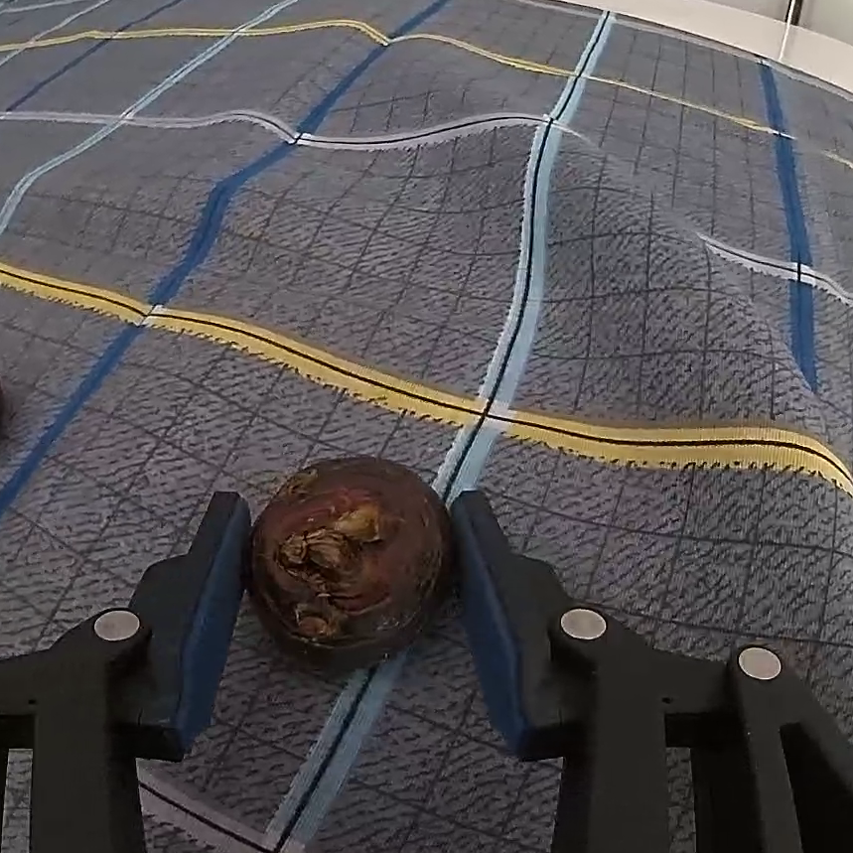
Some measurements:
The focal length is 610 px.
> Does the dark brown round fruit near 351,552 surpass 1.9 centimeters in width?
Yes
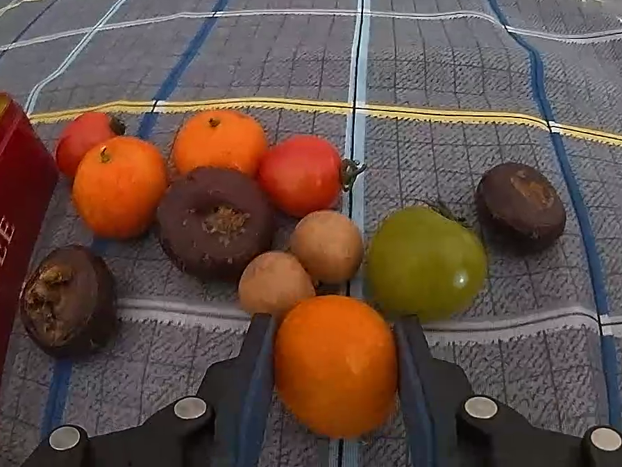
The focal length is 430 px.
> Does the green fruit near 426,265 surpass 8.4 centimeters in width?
No
